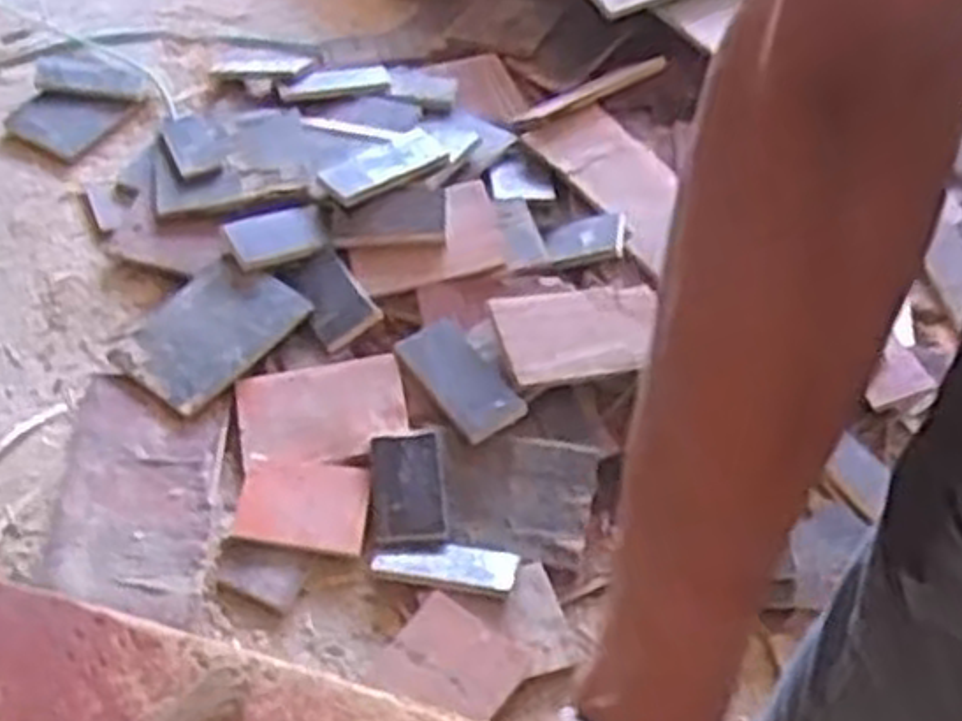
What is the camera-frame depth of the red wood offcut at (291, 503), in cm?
146.4
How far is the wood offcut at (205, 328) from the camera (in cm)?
158.7
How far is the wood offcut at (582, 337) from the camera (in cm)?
156.9
